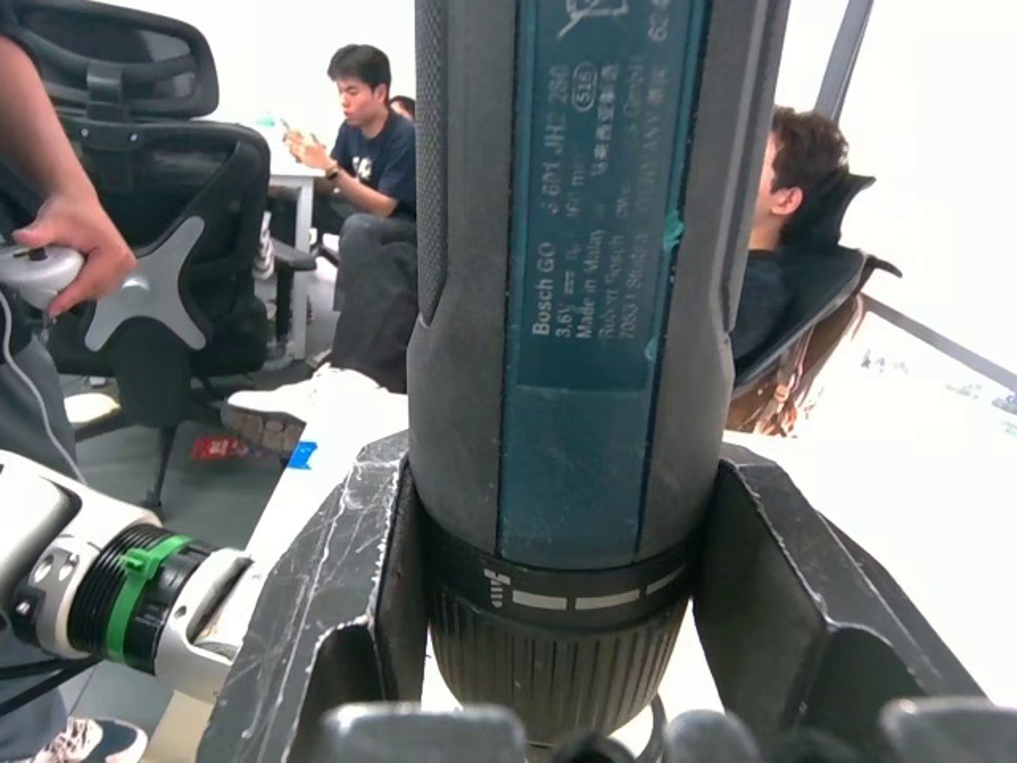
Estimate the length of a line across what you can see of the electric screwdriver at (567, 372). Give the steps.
True size ≈ 3.5 cm
Edge pixels: (408, 369), (731, 376)
Apparent size = √((731 − 408)² + (376 − 369)²) = 323 px
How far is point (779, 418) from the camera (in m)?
1.240
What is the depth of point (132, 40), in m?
0.997
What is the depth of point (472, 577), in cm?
7.3
